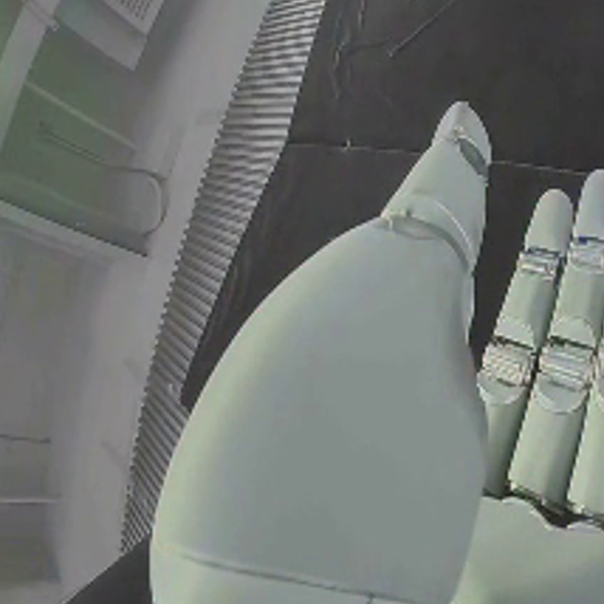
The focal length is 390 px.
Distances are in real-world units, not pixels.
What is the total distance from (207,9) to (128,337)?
1308 millimetres

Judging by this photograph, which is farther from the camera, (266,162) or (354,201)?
(266,162)

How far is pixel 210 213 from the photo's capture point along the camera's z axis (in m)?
1.43

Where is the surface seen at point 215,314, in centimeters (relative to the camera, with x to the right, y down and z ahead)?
(-27.9, 3.3, 125.4)

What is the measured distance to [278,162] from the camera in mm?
1187

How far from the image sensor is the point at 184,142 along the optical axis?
5.486 ft

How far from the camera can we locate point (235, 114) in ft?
4.79

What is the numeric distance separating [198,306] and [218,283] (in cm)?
12.5

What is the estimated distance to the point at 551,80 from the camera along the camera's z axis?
2.007ft

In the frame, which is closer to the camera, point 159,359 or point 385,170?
point 385,170

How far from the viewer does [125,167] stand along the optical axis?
1.80 m

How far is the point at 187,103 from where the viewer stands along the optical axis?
1717mm

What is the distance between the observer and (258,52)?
145.4 centimetres

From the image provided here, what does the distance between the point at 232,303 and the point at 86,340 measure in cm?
93.1

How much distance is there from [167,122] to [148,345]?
2.666ft

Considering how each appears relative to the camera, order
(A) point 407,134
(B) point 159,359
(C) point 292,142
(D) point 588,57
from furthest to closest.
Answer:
(B) point 159,359, (C) point 292,142, (A) point 407,134, (D) point 588,57

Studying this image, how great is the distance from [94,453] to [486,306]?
5.784ft

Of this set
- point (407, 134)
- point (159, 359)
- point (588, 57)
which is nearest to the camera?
point (588, 57)

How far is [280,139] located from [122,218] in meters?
0.97

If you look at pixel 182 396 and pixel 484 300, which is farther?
pixel 182 396

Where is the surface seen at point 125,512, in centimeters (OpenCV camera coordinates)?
(-80.4, 71.5, 156.4)

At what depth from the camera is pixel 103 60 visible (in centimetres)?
169.2

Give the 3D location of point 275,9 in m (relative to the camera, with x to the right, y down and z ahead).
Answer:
(-0.166, -0.958, 1.444)
